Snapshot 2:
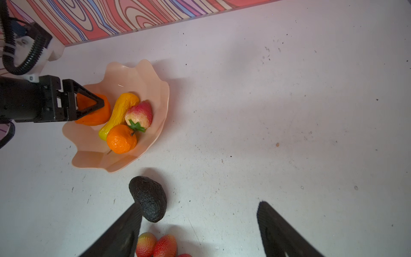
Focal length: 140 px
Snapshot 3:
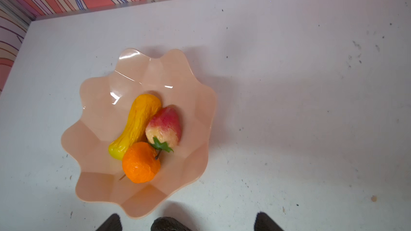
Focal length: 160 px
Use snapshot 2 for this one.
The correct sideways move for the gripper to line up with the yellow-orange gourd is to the left.
